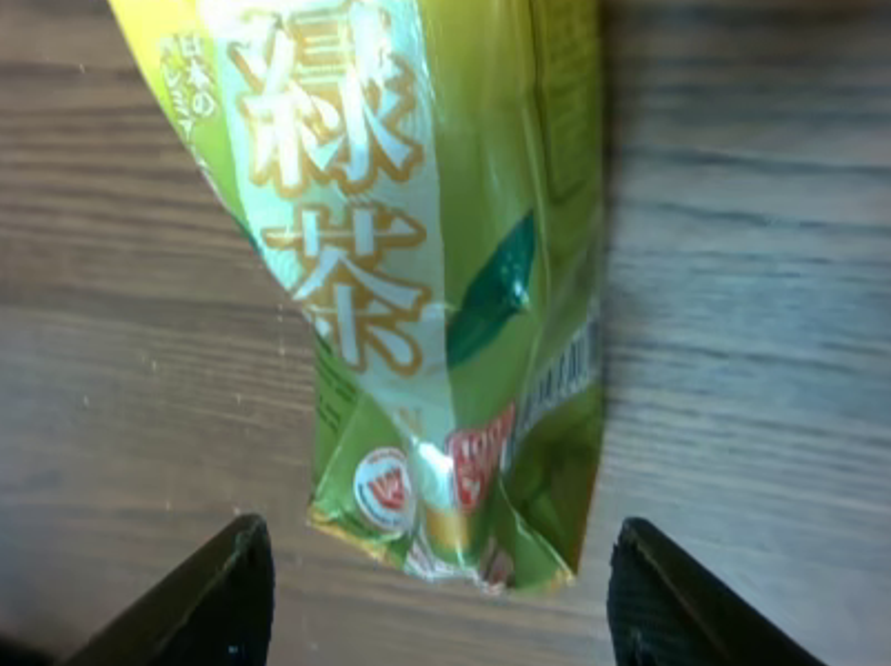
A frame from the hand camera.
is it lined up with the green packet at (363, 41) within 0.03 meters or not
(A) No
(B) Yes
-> A
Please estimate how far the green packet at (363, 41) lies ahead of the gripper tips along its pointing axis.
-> 0.6 centimeters.
